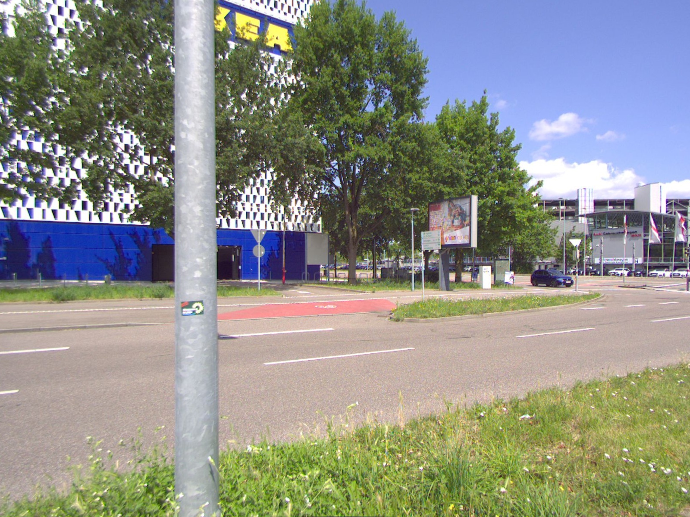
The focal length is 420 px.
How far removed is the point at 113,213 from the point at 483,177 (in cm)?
2880

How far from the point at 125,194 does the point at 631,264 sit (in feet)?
272

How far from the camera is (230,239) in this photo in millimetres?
38550

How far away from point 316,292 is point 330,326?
1029cm

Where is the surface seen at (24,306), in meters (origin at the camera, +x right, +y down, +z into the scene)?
(-10.73, 1.54, 14.28)

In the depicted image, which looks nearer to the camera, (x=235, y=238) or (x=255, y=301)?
(x=255, y=301)

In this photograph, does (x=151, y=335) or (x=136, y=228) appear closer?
(x=151, y=335)

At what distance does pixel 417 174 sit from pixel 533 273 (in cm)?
2189

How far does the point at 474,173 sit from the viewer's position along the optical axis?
32.8 meters

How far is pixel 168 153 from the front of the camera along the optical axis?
188 centimetres

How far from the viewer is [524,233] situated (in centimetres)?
7390

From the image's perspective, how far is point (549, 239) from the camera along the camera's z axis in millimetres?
77117

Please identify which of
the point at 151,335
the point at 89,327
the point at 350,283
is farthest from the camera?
the point at 350,283

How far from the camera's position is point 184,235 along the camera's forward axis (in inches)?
72.7

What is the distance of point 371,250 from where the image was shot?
53.5m

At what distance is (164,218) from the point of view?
6.26 feet

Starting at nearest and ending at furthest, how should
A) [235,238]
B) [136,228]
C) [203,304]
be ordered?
[203,304] < [136,228] < [235,238]

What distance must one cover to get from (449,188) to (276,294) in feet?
49.1

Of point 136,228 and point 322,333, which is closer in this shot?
point 322,333

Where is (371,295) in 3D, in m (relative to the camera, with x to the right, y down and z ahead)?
(1.26, 1.69, 20.04)

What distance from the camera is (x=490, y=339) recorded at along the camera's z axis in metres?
8.91

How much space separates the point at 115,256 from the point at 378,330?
30.0 meters

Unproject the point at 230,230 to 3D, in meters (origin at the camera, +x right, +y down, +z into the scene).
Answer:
(-10.36, -2.47, 38.62)
